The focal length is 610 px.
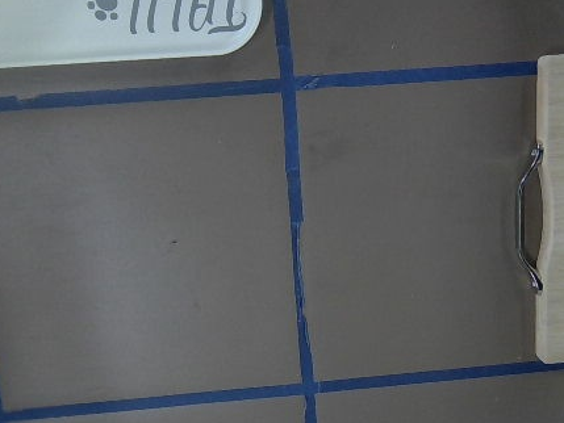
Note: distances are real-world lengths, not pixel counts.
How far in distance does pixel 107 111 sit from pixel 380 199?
207 mm

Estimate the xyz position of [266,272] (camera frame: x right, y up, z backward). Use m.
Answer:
(-0.012, -0.047, -0.468)

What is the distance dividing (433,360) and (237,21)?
0.298 meters

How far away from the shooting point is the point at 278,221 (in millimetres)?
461

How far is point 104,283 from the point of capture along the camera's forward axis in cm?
46.8

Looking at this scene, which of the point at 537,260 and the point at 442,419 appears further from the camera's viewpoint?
the point at 442,419

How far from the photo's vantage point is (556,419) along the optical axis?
1.611ft

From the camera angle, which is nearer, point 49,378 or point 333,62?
point 333,62

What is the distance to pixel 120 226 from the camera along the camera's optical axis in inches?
18.14

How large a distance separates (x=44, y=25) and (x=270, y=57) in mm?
154

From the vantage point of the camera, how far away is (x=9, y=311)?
0.470 metres

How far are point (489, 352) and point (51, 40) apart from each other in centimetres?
40.1

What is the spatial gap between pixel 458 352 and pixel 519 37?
0.808ft

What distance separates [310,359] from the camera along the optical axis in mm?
482

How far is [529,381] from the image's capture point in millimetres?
485

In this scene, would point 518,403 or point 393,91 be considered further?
point 518,403

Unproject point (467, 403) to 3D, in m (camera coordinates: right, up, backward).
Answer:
(0.152, -0.158, -0.489)

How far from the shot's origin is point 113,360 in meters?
0.480

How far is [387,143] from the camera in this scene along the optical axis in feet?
1.475

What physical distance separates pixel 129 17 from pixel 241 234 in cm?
17.0

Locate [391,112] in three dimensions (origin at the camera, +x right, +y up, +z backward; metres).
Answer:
(0.080, 0.073, -0.445)
